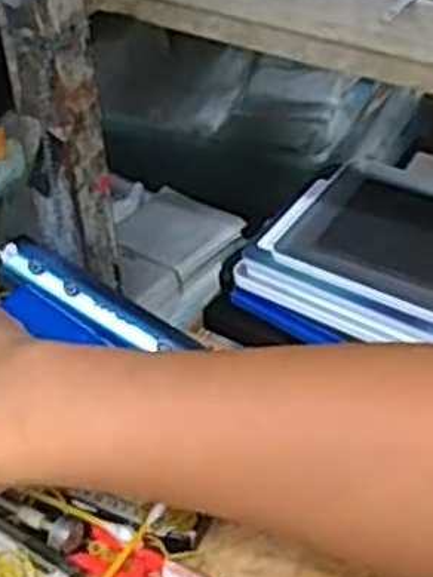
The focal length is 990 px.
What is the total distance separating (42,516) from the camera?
0.46 metres

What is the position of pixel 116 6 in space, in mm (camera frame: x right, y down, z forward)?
(-44, -125, 437)

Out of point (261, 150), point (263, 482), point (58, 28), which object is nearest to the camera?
point (263, 482)

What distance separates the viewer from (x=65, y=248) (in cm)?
50.3

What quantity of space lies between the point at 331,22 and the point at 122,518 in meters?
0.24

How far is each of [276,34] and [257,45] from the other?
0.040ft

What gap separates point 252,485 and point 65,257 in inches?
8.36

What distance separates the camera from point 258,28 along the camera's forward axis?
0.41 meters

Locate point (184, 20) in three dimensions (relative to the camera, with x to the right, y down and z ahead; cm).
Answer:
(-1.4, -11.5, 42.3)

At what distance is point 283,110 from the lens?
0.82 m

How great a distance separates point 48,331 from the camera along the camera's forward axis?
47.9 cm

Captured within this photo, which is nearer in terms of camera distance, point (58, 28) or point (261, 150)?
point (58, 28)

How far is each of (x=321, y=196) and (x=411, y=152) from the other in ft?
0.40

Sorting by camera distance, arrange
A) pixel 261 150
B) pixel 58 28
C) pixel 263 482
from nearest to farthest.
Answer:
pixel 263 482 < pixel 58 28 < pixel 261 150

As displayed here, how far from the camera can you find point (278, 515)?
34.0cm

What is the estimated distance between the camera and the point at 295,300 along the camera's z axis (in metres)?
0.54

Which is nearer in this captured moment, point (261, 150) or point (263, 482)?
point (263, 482)

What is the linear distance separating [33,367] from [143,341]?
123mm

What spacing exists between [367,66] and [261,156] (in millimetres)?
435

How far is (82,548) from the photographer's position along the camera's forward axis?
44.8cm

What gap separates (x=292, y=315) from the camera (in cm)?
54.0

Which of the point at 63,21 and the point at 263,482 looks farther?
the point at 63,21

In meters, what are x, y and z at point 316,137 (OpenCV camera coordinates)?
(0.082, -0.124, 0.814)
